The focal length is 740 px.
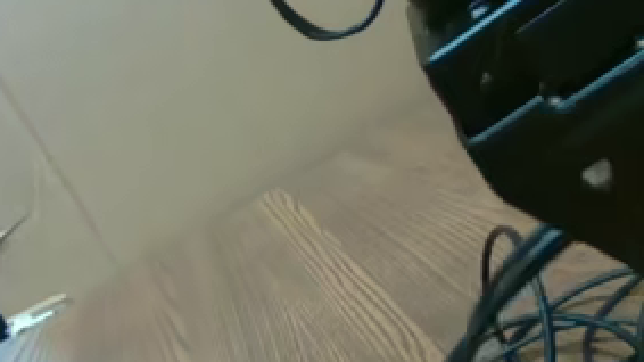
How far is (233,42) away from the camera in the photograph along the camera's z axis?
92.1cm

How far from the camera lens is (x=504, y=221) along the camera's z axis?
582 millimetres

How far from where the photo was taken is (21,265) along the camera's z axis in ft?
2.937

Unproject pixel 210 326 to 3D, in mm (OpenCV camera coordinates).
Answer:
(-100, 132, 663)

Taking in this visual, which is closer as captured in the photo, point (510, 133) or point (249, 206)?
point (510, 133)

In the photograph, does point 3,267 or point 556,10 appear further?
point 3,267

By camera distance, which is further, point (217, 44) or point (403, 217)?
point (217, 44)

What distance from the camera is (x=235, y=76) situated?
0.930 meters

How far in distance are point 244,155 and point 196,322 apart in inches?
12.32

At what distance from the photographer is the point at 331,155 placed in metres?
0.960

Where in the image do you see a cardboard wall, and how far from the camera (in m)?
(85,64), 0.875 m

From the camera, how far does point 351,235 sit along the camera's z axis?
0.698 metres

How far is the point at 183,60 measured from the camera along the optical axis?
90.8 cm

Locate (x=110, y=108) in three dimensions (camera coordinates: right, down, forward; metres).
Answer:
(-0.247, -0.083, 0.892)

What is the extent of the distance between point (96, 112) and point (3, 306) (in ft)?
0.859

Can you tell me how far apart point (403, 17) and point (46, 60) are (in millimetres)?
437

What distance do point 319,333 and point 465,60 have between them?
424mm

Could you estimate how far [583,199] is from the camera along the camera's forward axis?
164 mm
